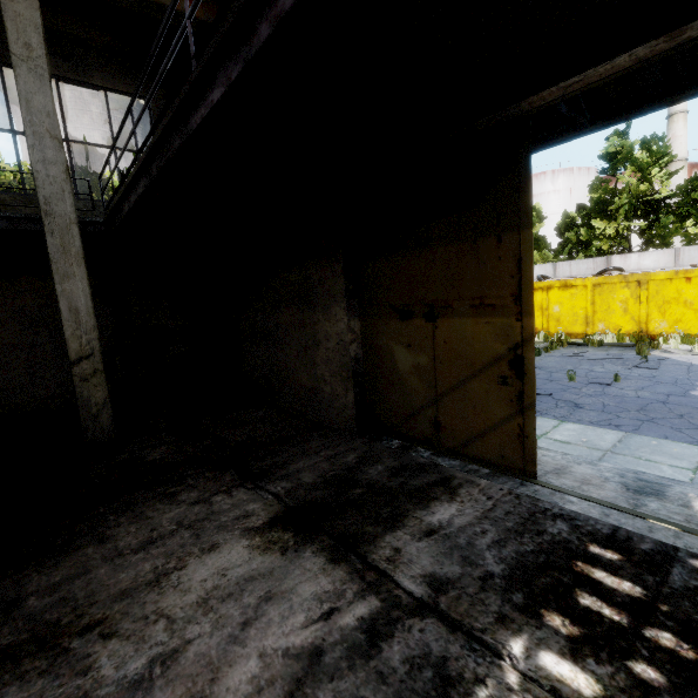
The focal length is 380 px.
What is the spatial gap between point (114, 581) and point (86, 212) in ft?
28.2

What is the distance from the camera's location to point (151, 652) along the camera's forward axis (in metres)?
2.52

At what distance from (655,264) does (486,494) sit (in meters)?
22.1

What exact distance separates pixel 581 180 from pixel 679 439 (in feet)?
185

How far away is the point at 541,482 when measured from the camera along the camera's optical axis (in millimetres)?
4155

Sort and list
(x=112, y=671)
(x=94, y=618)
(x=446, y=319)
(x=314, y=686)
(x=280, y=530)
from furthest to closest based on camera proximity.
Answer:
1. (x=446, y=319)
2. (x=280, y=530)
3. (x=94, y=618)
4. (x=112, y=671)
5. (x=314, y=686)

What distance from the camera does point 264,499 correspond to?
4.38 meters

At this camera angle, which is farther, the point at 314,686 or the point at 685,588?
the point at 685,588

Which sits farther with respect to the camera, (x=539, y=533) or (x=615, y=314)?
(x=615, y=314)

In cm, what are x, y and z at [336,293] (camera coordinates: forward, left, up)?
(601, 20, 88)

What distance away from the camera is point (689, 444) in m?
5.68

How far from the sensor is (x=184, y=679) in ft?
7.58

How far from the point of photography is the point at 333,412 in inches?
258

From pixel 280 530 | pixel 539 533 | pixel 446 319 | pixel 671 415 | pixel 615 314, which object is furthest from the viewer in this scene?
pixel 615 314

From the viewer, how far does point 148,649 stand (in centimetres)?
255

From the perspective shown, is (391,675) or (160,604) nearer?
(391,675)

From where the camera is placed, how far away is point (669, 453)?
17.9ft

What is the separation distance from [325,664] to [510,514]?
2.22 metres

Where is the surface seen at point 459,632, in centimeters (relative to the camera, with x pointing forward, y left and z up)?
(245, -73, -187)

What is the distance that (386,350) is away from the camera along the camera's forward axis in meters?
5.77

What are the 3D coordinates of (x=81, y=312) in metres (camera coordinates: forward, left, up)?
(6.37, 4.50, 0.61)

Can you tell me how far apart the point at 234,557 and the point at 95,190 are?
1378 cm

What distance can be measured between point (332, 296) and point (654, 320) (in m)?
14.3
